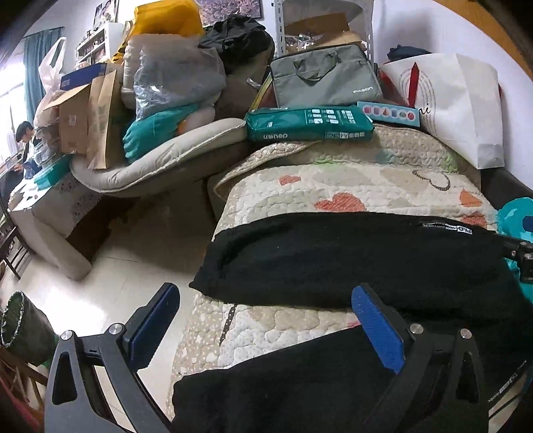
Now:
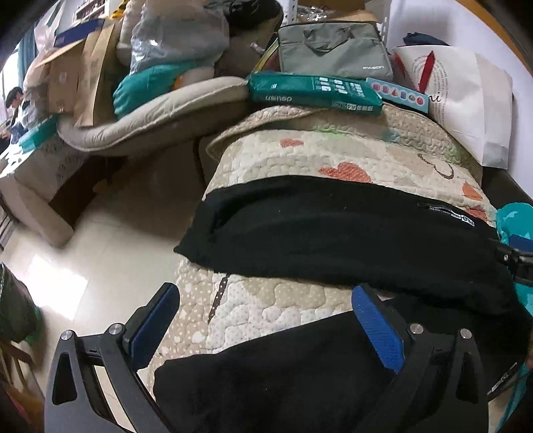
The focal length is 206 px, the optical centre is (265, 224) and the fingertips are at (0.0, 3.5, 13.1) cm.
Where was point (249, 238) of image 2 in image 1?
[252, 272]
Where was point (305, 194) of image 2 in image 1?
[302, 228]
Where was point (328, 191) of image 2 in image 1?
[322, 223]
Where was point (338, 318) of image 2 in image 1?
[331, 336]
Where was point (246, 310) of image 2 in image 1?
[251, 334]
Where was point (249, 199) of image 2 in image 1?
[253, 237]
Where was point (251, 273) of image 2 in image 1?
[254, 303]
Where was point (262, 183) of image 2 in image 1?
[263, 222]
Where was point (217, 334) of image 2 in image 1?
[227, 354]
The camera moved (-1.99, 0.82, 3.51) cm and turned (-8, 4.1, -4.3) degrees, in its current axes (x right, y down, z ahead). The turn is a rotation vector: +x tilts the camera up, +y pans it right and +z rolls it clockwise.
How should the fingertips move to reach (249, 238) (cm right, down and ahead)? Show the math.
In image 1: (252, 272)
Lens distortion: small
With the camera's turn undone = (252, 272) rotated by (8, -4.1, 4.3) degrees = (235, 241)
Disparity in x = 235 - 249 = -14 px
Pixels from centre = 235 - 265 = -30 px
Depth = (focal length × move right - pixels from centre × move ahead) / disparity = (206 × (-1.99) - (-30) × 3.51) / (-14) = (-409.94 - (-105.3)) / (-14) = -304.64 / (-14) = 21.8 cm
Right of the camera = (x - centre x) × depth / focal length = (249 - 265) × 21.8 / 206 = -1.7 cm
Down from the camera = (y - centre y) × depth / focal length = (238 - 224) × 21.8 / 206 = 1.5 cm
Offset = (right, down, depth) - fingertips = (-1.7, 1.5, 21.8) - (0.0, 3.5, 13.1) = (-1.7, -2.0, 8.7) cm
If I closed now, would that point be between the fingertips? no
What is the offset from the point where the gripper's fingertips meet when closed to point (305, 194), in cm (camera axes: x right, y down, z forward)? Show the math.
In image 1: (302, 228)
Lens distortion: too large to triangulate
Estimated depth ≈ 26.2 cm
Right of the camera = (x - centre x) × depth / focal length = (305 - 265) × 26.2 / 206 = 5.1 cm
Down from the camera = (y - centre y) × depth / focal length = (194 - 224) × 26.2 / 206 = -3.8 cm
Offset = (right, down, depth) - fingertips = (5.1, -3.8, 26.2) - (0.0, 3.5, 13.1) = (5.1, -7.3, 13.1) cm
If I closed now, would that point be between the fingertips? no
